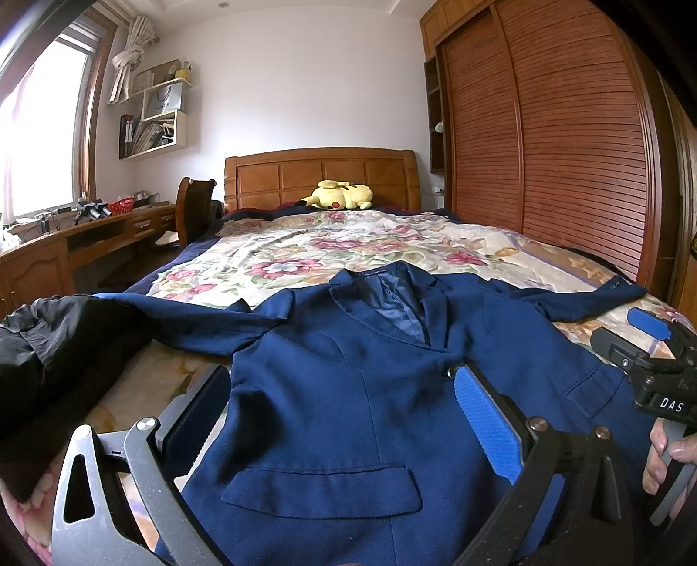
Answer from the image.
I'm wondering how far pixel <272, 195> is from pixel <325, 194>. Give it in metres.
0.396 metres
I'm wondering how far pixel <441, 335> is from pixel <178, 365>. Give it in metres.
0.362 metres
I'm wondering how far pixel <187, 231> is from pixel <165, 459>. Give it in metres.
1.278 metres
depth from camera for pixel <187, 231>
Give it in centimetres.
108.9 centimetres
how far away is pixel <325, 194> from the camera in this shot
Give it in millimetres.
1624 millimetres
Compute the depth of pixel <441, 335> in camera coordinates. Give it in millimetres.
353 millimetres
